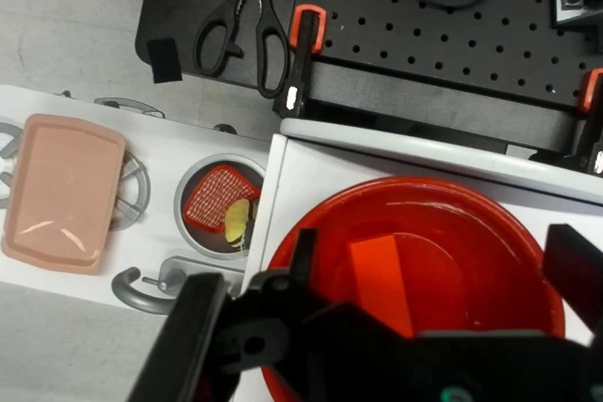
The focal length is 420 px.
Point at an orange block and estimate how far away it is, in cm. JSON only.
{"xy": [375, 258], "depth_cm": 24.8}
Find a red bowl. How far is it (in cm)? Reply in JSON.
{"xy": [479, 289], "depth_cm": 25.1}
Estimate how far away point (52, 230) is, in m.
0.618
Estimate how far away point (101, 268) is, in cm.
64.2
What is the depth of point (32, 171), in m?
0.616
